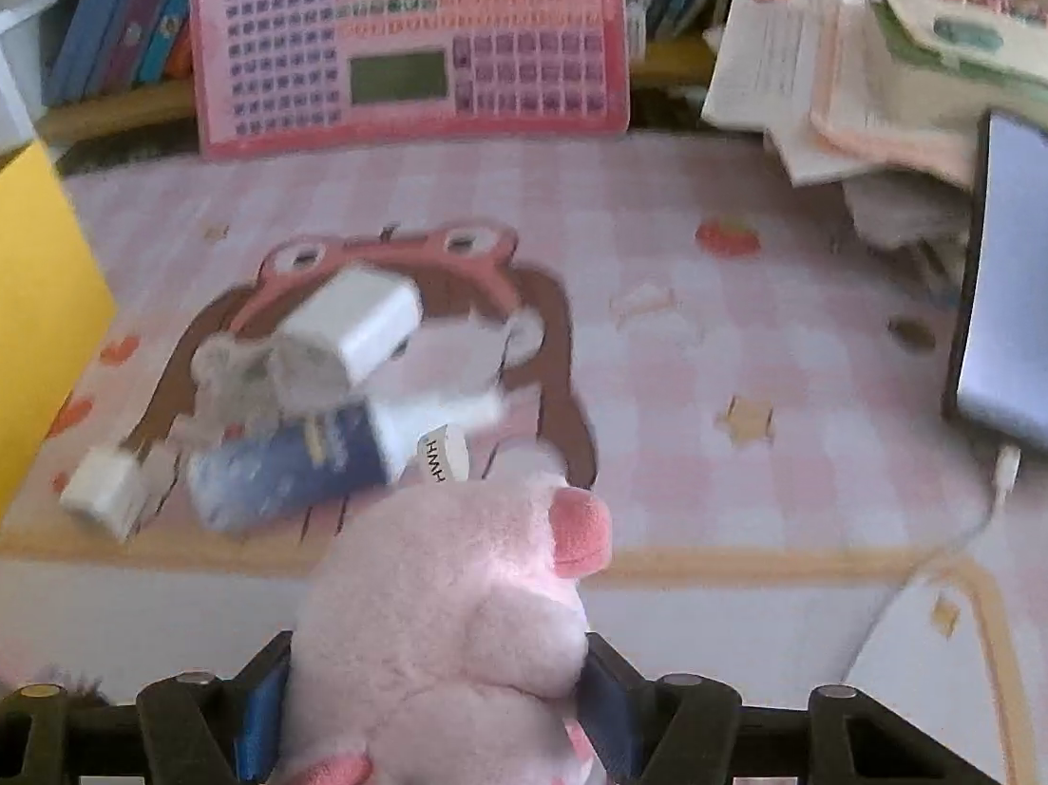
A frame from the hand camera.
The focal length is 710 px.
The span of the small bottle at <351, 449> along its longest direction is 12 centimetres.
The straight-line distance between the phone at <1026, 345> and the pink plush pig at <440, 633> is 28 centimetres.
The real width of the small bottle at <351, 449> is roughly 3 centimetres.
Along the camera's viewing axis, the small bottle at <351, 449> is 25 centimetres out.
